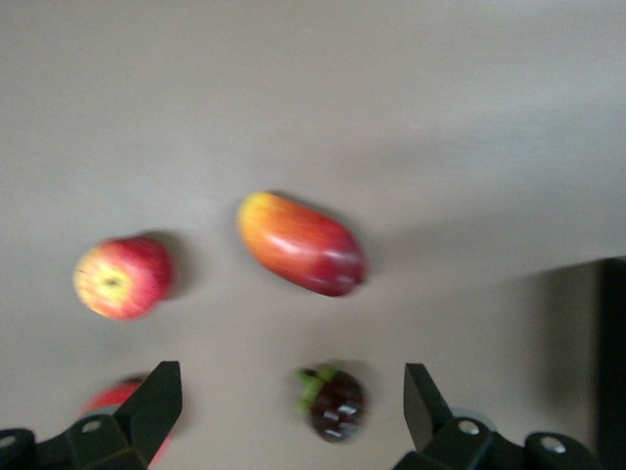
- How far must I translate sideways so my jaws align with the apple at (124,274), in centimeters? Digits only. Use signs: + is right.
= -14.4
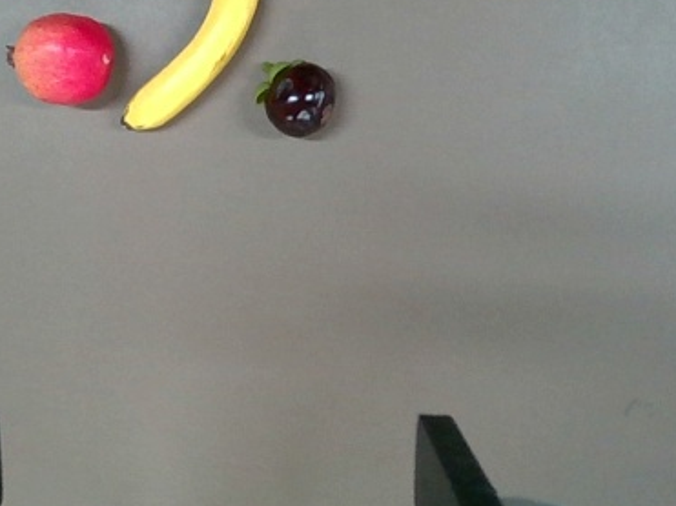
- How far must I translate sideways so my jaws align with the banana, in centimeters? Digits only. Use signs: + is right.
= -2.7
